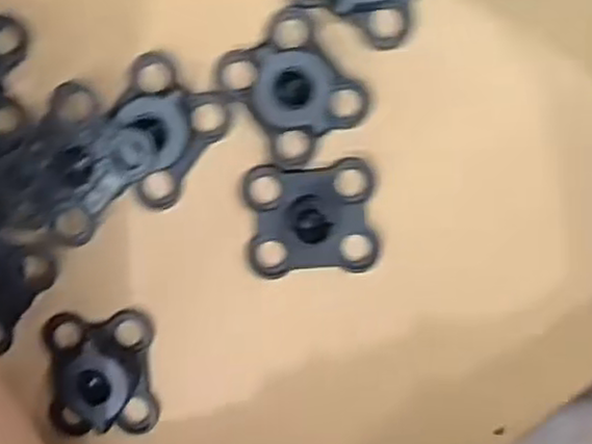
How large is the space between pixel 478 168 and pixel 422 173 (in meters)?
0.025

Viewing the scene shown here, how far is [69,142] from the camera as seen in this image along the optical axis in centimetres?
30.5

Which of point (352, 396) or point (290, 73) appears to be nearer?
point (290, 73)

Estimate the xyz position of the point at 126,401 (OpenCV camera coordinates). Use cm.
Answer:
(-7.9, 8.3, 33.7)

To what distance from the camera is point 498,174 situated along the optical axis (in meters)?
0.338

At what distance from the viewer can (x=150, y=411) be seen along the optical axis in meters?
0.349

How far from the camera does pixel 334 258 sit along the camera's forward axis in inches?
13.20

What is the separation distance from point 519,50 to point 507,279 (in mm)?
102

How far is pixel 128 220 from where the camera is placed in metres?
0.332

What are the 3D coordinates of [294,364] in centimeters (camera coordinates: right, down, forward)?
(-0.1, 6.7, 34.8)

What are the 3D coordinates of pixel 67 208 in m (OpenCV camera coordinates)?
(-0.099, -0.006, 0.311)

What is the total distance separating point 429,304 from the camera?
346 mm

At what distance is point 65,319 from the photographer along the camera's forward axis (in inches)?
13.61

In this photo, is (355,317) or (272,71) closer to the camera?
(272,71)

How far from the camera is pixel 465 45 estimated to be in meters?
0.326

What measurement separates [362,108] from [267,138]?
0.044 m

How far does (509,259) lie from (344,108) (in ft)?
0.333

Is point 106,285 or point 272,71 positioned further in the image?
point 106,285

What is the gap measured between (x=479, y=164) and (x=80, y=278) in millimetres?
191

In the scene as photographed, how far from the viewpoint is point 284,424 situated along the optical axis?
35.5 centimetres

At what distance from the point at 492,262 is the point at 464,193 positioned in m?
0.034
